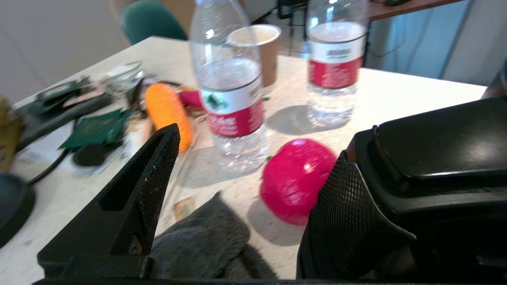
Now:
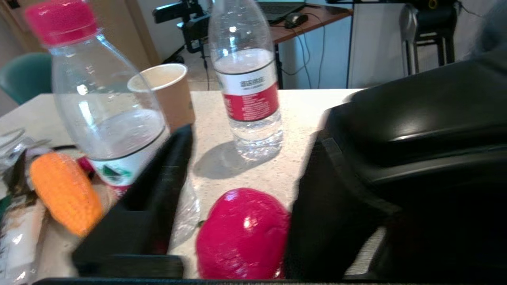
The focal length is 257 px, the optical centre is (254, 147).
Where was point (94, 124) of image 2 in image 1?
[211, 61]
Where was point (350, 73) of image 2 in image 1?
[448, 66]
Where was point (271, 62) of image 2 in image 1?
[362, 37]
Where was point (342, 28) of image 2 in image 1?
[452, 13]
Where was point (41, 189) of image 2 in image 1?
[151, 109]
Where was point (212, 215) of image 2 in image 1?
[280, 152]
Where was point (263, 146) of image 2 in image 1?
[332, 114]
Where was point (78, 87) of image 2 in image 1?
[208, 31]
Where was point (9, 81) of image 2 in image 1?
[127, 22]
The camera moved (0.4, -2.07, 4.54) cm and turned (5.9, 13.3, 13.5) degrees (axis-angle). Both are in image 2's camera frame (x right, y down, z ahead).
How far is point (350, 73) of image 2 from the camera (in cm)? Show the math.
Same point in image 1: (448, 66)
Lens distortion: small
Without the rotation = (448, 66) rotated by (-5.9, -13.3, -13.5) degrees = (347, 72)
Parallax in x = 347 − 350 = -3 px, too small to triangulate
Depth by eye ≈ 160.2 cm
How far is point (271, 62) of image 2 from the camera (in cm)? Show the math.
Same point in image 1: (362, 37)
Lens distortion: small
Without the rotation = (362, 37) rotated by (-5.9, -13.3, -13.5) degrees = (272, 59)
Parallax in y = 59 − 62 = -3 px, too small to triangulate
Depth by eye ≈ 26.9 cm
